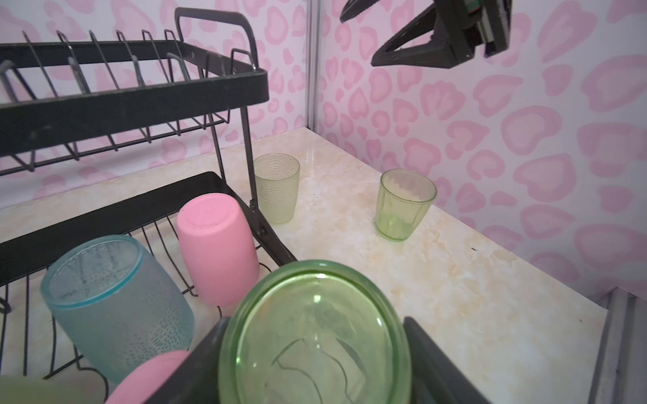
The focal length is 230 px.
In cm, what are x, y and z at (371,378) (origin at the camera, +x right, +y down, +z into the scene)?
(2.0, 5.8, 8.0)

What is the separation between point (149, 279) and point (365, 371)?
17.7 centimetres

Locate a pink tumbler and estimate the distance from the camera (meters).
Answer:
[216, 248], 0.215 meters

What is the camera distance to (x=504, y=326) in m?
0.286

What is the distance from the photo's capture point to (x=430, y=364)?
0.229 feet

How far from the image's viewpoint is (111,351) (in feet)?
0.557

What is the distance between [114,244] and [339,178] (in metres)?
0.410

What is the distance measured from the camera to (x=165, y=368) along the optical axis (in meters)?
0.128

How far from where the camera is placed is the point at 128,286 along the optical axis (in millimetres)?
161

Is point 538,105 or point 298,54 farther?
point 298,54

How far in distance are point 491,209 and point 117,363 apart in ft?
1.890

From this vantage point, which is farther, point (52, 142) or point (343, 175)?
point (343, 175)

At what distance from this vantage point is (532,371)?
0.251m

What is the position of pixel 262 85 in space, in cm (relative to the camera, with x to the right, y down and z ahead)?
(-3.5, -7.4, 15.3)

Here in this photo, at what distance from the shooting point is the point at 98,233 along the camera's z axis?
0.315 meters

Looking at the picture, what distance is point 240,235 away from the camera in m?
0.232

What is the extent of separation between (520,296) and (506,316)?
0.048m

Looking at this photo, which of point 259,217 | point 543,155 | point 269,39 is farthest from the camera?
point 269,39

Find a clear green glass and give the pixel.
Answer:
(315, 336)
